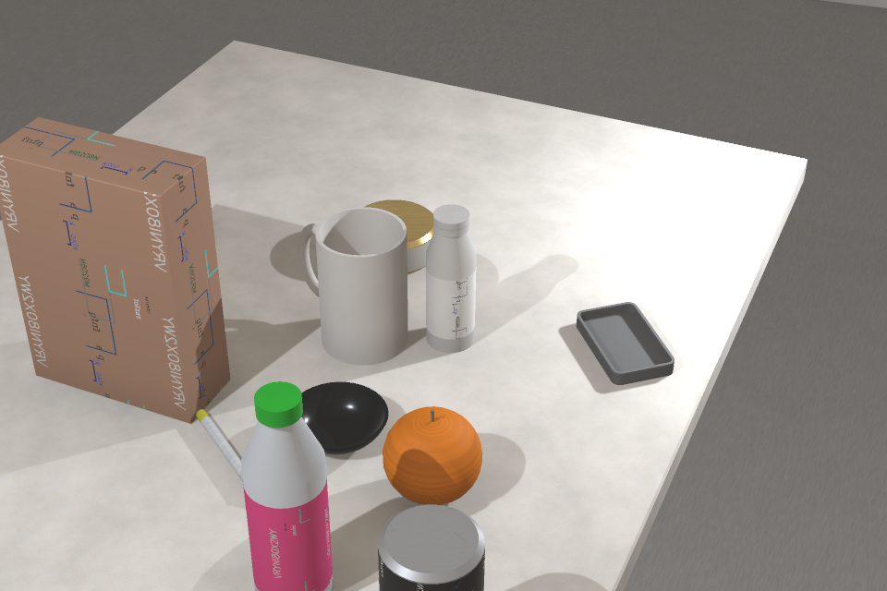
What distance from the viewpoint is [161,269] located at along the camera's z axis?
1.025 meters

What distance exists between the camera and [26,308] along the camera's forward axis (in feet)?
3.664

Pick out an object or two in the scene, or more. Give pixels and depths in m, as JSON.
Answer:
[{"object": "mug", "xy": [359, 283], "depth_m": 1.124}, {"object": "bowl", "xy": [344, 416], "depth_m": 1.115}]

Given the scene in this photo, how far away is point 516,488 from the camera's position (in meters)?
1.054

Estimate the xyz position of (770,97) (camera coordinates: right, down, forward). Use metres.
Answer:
(0.763, -0.463, 3.214)

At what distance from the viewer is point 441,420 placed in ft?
3.322

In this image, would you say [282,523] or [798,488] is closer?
[282,523]

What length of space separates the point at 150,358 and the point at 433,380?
236 mm

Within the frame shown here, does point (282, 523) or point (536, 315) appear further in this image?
point (536, 315)

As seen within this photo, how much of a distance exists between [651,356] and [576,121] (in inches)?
16.68

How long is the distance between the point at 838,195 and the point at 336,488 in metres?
2.055

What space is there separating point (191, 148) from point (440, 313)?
17.39 inches

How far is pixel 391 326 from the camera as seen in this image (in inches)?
45.71

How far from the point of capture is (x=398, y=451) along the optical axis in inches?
39.56

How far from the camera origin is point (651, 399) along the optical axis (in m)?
1.140

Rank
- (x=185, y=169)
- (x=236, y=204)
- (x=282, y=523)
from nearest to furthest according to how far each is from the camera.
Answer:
1. (x=282, y=523)
2. (x=185, y=169)
3. (x=236, y=204)

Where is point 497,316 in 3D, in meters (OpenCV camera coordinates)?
(0.048, 0.019, 1.232)

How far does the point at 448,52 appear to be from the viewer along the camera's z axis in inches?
133.84
